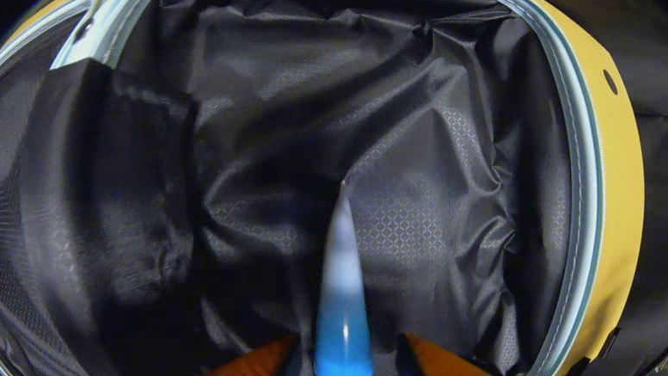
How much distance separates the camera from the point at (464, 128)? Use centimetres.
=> Estimated at 15.1 cm.
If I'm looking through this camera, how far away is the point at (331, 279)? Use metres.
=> Around 0.117 m.
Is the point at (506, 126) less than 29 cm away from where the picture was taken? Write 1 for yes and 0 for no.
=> 1
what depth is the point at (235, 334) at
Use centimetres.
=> Somewhere near 12.2 cm.
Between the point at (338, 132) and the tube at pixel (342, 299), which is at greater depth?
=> The more distant is the point at (338, 132).
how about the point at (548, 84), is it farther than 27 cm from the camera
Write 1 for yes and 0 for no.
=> 0
